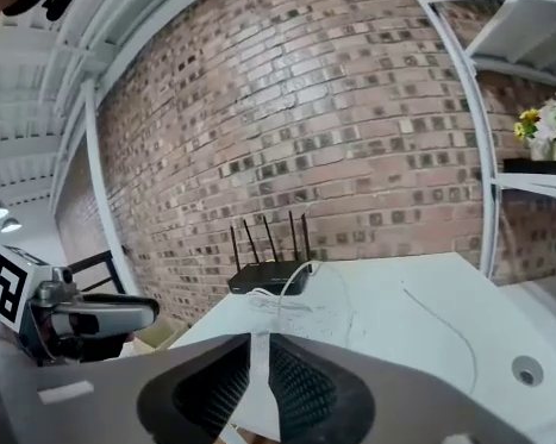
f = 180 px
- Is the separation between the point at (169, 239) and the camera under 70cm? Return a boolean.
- false
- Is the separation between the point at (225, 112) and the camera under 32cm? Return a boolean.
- false
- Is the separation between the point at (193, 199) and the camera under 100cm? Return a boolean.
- true
